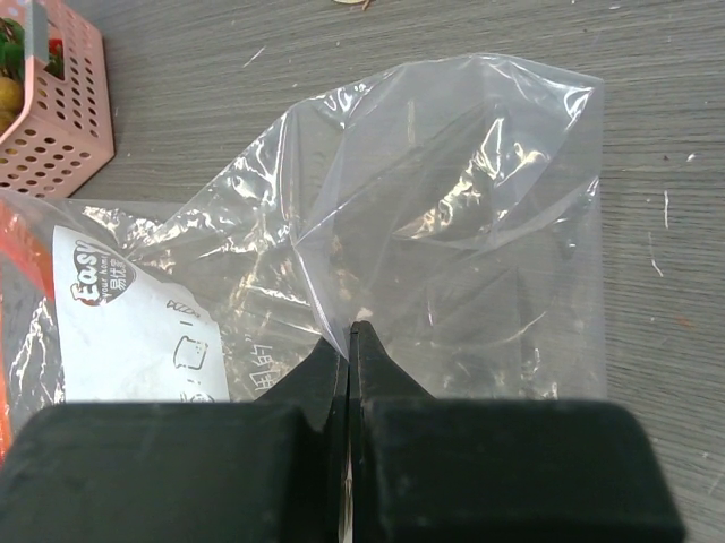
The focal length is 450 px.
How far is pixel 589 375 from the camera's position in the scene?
0.193 m

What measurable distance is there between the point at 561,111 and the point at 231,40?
0.943 feet

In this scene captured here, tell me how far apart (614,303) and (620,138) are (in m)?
0.079

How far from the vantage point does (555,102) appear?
0.226m

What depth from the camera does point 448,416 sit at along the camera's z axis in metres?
0.034

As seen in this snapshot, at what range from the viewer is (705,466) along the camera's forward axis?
0.167 m

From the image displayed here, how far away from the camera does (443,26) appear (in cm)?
27.2

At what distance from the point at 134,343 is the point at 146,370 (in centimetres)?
1.1

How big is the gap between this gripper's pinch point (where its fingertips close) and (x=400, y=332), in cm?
8.0

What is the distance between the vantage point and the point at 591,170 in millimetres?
211

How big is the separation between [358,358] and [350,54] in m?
0.264

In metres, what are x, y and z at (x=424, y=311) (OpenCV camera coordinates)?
(0.034, 0.018, 0.226)

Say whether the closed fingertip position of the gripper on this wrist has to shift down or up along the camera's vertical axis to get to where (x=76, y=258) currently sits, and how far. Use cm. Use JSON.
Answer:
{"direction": "up", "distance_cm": 2.4}

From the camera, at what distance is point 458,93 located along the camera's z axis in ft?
0.816

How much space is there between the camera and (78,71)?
0.433 meters

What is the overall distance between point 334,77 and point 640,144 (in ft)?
0.643

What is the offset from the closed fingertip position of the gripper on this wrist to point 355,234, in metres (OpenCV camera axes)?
(0.001, -0.039, 0.080)

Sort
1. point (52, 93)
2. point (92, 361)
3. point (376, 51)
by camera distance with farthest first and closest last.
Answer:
point (52, 93) > point (376, 51) > point (92, 361)

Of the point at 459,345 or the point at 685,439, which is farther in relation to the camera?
the point at 459,345

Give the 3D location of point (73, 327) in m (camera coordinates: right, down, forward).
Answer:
(-0.098, 0.018, 0.153)

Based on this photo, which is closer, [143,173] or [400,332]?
[400,332]

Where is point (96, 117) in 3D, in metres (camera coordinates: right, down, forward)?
(-0.252, -0.155, 0.427)

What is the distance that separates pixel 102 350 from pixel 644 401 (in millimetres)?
209

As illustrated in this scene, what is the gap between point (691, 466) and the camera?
0.553 ft

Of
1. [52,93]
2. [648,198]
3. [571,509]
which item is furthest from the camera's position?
[52,93]

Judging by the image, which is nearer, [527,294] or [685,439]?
[685,439]

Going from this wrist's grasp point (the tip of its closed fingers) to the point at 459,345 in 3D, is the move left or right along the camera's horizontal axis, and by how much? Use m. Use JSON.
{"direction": "right", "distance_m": 0.053}
